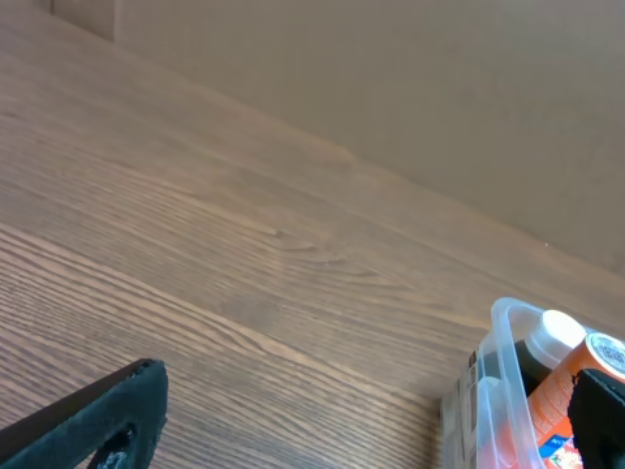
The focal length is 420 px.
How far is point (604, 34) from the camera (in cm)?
48.2
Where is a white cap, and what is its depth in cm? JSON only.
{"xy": [557, 334], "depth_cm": 23.8}
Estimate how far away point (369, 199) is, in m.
0.518
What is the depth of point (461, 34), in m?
0.508
